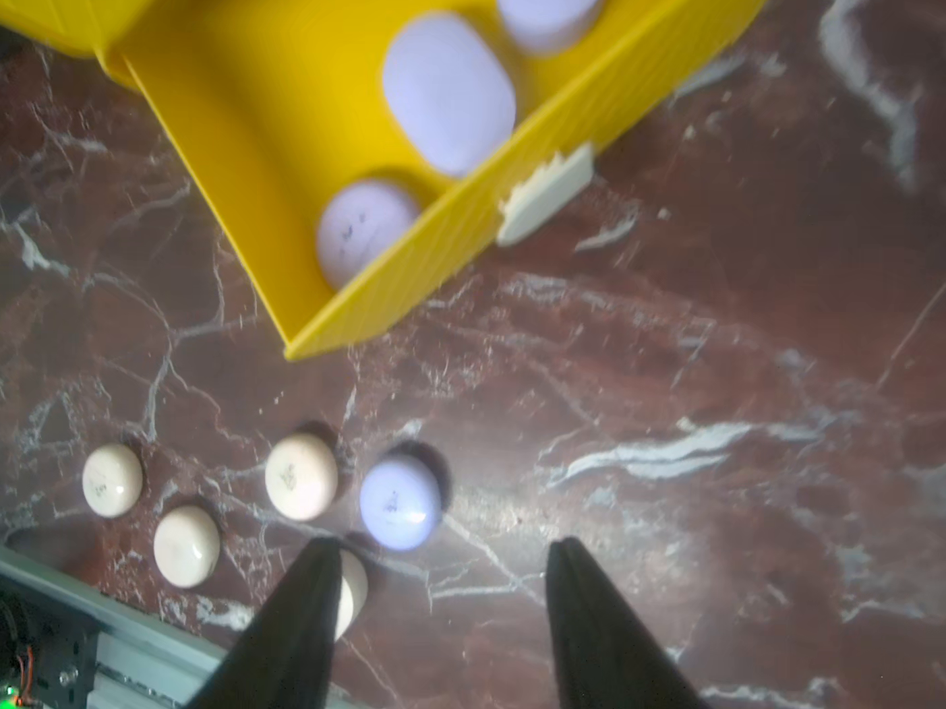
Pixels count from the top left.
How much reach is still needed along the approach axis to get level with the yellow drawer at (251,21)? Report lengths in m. Around 0.187 m to go.
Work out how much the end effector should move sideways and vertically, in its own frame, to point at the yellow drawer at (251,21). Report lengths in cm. It's 9.2 cm left and 10.2 cm up.
